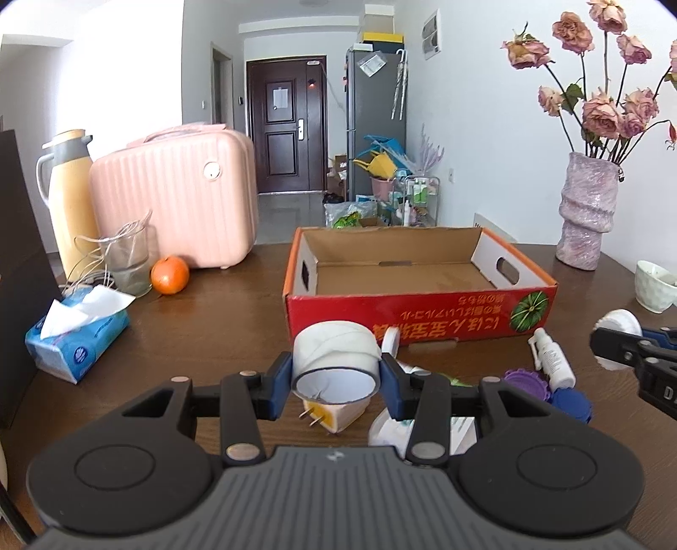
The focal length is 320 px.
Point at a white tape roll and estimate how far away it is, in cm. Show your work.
Location: (337, 356)
Endpoints: (292, 361), (378, 364)
Apparent span = √((378 − 292)² + (364 − 361)²) = 86 px
Physical span ≈ 3.8 cm
Distance from the camera = focal length × physical span ÷ apparent span = 320 × 3.8 ÷ 86 = 14.1 cm
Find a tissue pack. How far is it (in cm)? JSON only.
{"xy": [74, 354], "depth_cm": 26.4}
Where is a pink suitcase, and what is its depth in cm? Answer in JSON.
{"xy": [191, 172], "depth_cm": 44.2}
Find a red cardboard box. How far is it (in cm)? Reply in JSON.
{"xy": [440, 283], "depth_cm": 48.7}
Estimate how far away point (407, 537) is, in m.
0.04
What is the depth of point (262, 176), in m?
4.61
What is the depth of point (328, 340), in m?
0.14
